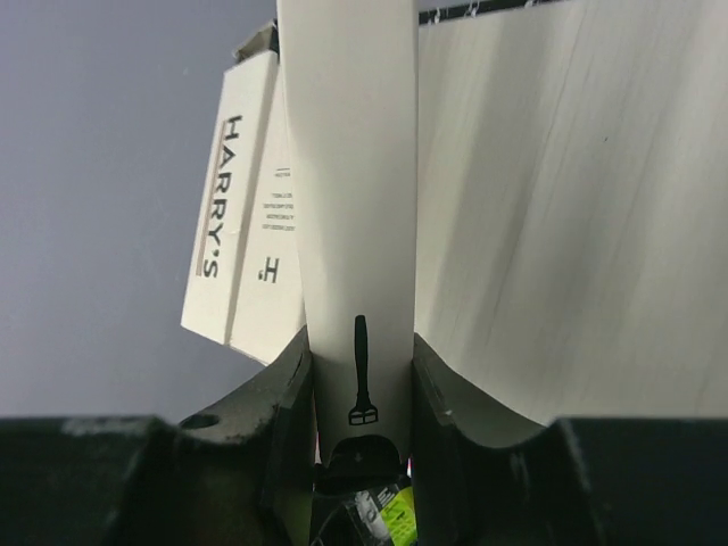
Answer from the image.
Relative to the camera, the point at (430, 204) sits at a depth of 20.1 cm.
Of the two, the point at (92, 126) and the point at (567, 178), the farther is the point at (92, 126).
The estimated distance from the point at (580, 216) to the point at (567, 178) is 1.6 cm.
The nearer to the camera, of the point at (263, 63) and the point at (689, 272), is the point at (689, 272).
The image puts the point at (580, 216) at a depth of 15.5 cm.
